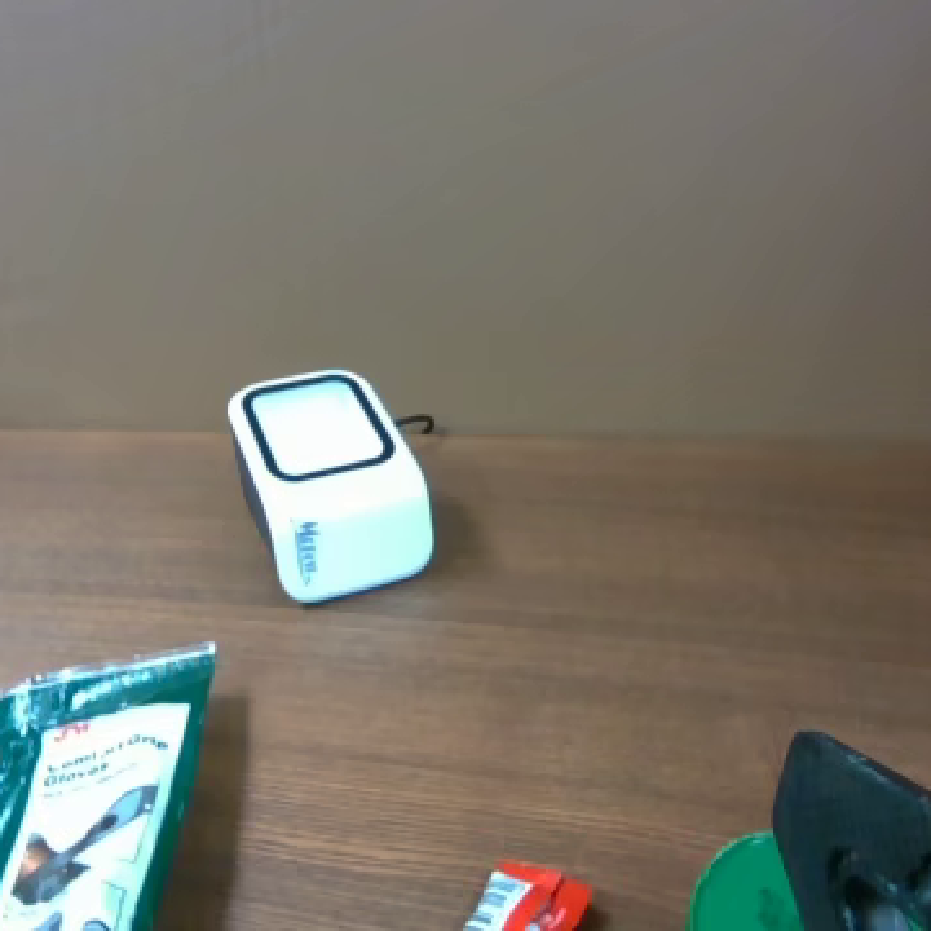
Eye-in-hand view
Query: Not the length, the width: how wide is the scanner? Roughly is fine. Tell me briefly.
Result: Around 9 cm across.
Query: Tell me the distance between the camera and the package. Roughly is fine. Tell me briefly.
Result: It's about 31 cm away.
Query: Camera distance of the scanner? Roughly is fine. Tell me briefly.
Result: Roughly 45 cm from the viewpoint.
